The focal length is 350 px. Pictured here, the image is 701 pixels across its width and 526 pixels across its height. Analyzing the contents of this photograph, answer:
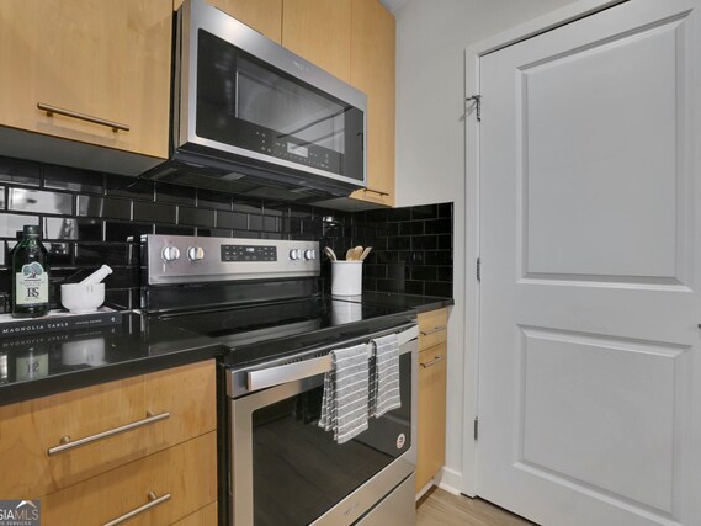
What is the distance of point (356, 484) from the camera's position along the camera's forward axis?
3.82 ft

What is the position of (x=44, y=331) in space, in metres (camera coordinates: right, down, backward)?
(-0.78, 0.18, -0.91)

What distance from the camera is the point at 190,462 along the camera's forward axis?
0.79 m

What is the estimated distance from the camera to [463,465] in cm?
169

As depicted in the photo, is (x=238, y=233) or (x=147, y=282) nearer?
(x=147, y=282)

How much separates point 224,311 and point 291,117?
779 millimetres

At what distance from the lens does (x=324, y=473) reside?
1051 millimetres

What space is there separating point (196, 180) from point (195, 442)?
0.89 m

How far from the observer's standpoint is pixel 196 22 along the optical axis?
102 cm

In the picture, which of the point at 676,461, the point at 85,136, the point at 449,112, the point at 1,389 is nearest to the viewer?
the point at 1,389

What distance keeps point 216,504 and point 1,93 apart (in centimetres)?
104

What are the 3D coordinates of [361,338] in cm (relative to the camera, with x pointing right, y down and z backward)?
(4, 24, -115)

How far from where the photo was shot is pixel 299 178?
136 cm

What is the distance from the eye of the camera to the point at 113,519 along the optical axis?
0.69 metres

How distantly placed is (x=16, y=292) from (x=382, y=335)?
1.05m

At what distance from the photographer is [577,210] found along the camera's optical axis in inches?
54.6

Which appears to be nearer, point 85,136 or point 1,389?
point 1,389

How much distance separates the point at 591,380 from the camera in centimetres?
136

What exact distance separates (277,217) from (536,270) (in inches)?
46.8

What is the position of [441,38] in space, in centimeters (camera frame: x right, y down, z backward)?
(46, -113, -178)

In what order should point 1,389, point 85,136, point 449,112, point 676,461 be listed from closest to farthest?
point 1,389, point 85,136, point 676,461, point 449,112

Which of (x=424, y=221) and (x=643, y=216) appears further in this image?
(x=424, y=221)

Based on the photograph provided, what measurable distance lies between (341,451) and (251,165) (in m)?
0.98
